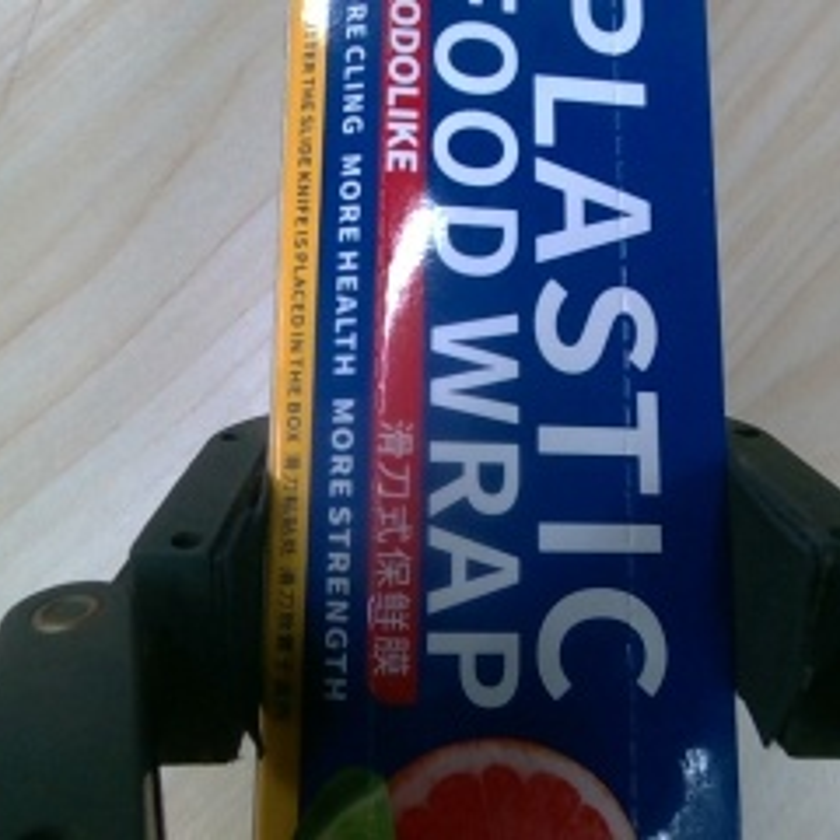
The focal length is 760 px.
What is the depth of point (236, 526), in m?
0.08
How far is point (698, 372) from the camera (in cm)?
9.0
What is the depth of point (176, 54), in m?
0.14
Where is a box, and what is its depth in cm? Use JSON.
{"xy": [498, 680], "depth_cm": 8.1}
